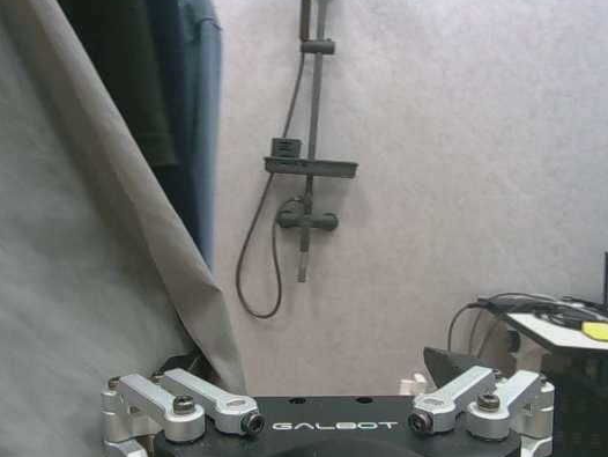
Is the spot at column 231, row 123 less than 0.8 m from the camera?
no
Is the spot at column 561, row 296 less than 3 m from the camera?
yes
Is the spot at column 539, row 156 less than 0.9 m from the camera?
no
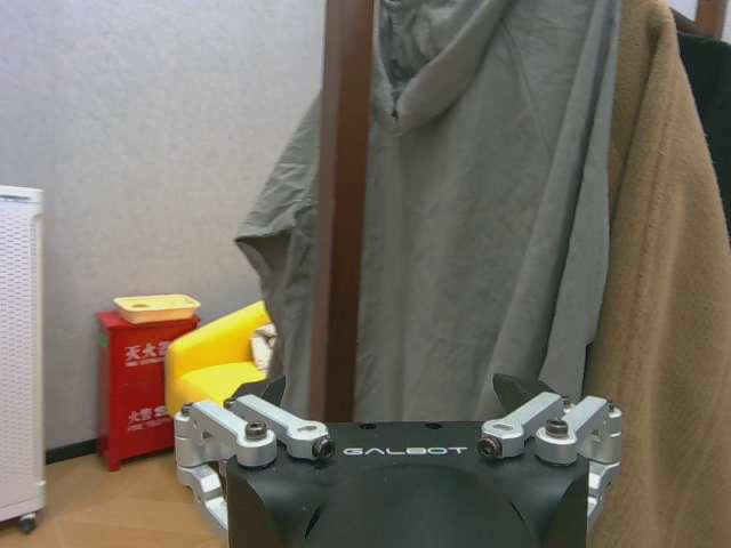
Is the spot at column 107, row 232 less than 4 m from the camera?
yes
Is the spot at column 14, row 322 less than 1.7 m from the camera?
yes
Is the spot at column 13, row 262 less than 2.2 m from the camera?
yes
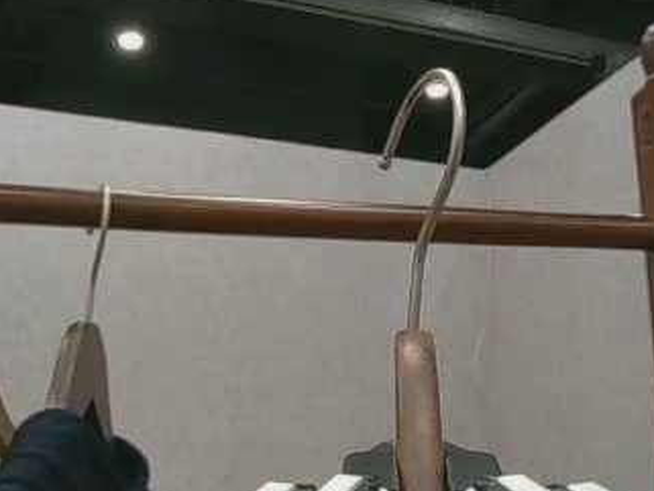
Is the spot at column 239, row 386 less than 3 m from the camera?
yes
Is the spot at column 520, row 422 less than 4 m from the camera?
yes
Is the spot at column 253, row 92 less than 2 m from the camera?
no
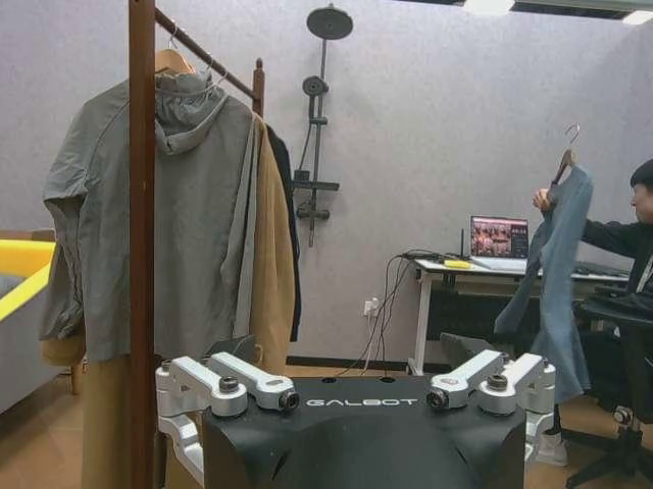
Is the spot at column 134, row 18 less than 1.9 m from the camera?
yes
Is the spot at column 28, row 204 less than 2 m from the camera?
no
Is the spot at column 204, row 99 less than 1.5 m from the camera?
yes
